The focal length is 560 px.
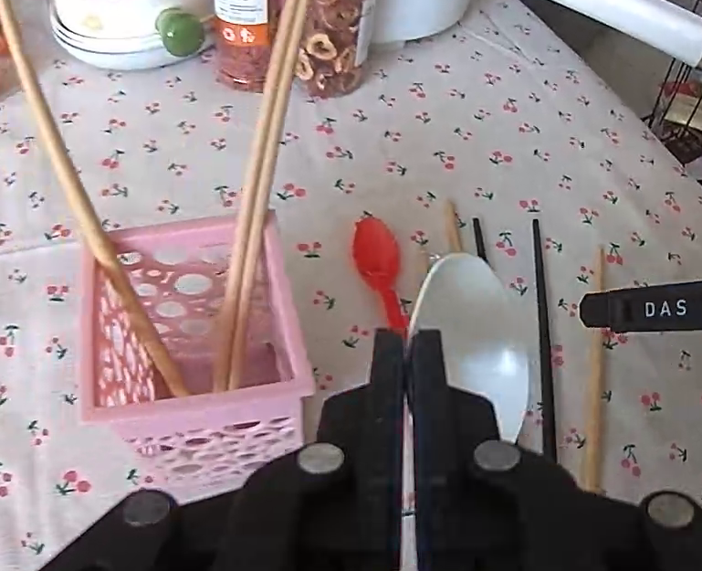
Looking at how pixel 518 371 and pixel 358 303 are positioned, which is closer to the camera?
pixel 518 371

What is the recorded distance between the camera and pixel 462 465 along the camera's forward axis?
8.7cm

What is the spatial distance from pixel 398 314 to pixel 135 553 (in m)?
0.237

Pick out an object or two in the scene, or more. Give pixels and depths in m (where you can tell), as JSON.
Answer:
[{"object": "round table", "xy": [522, 106], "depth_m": 0.418}, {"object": "pink perforated plastic basket", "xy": [199, 353]}, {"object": "white plastic spoon", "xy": [474, 334], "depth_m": 0.174}]

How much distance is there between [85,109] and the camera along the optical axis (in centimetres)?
37.1

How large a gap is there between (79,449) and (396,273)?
0.649ft

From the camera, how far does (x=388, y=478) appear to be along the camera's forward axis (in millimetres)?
86

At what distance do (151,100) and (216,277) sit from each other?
0.733ft

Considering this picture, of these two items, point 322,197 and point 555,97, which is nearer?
point 322,197

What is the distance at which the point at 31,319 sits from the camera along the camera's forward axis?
0.916ft

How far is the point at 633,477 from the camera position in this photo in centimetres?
25.5

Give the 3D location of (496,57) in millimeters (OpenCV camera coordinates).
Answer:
(126, -199, 453)

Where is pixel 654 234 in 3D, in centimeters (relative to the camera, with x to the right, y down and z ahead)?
(21.1, -3.1, 35.0)

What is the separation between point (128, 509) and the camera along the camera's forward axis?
0.244 feet

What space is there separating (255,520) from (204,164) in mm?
312

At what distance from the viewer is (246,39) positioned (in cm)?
35.9

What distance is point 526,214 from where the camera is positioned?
0.355 meters

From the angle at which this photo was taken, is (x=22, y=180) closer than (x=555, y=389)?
No
